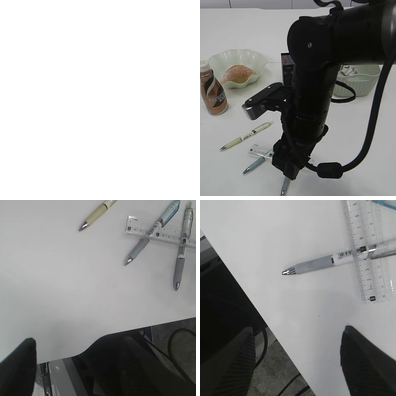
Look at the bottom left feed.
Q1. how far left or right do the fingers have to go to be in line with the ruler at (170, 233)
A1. Right 158 mm

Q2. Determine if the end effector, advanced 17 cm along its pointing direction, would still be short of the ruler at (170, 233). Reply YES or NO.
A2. YES

